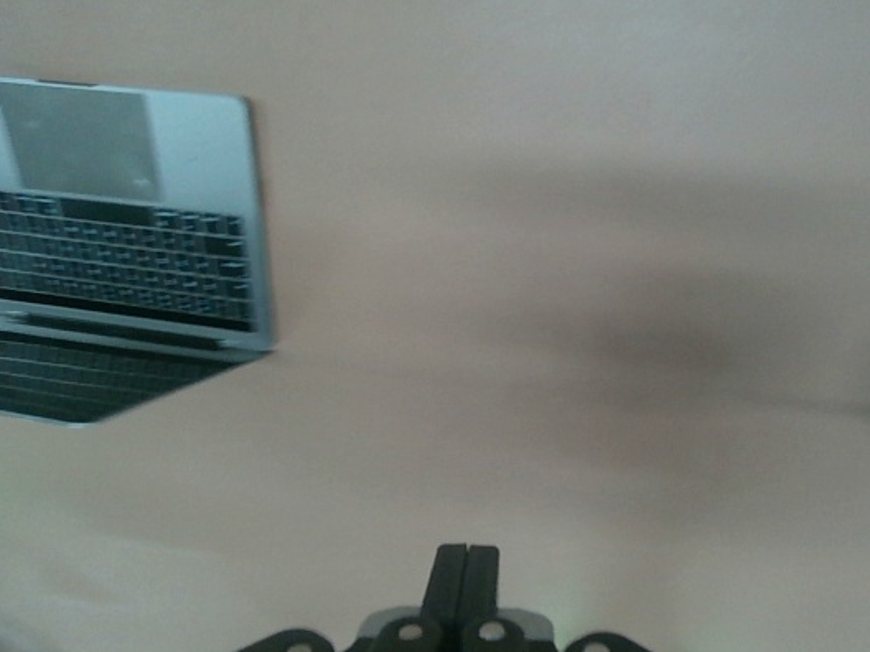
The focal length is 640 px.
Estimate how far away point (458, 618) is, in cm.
12.5
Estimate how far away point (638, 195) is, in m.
0.46
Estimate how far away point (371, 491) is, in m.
0.61
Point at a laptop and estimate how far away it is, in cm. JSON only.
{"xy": [126, 292], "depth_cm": 56.4}
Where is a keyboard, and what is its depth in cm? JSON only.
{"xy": [140, 260], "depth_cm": 54.8}
